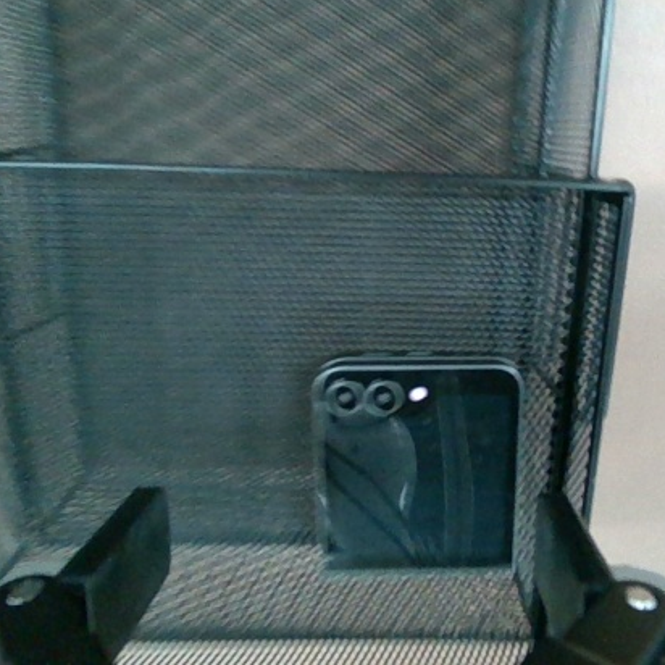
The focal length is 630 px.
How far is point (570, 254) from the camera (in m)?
0.222
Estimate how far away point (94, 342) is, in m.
0.336
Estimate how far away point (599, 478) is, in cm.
38.9
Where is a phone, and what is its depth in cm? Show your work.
Location: (415, 430)
Edge pixels: (317, 461), (515, 461)
Size in the image = 515 - 317 = 198 px
Actual size ~ 7.0 cm
Distance = focal length * actual size / size in the image = 630 * 7.0 / 198 = 22.3 cm
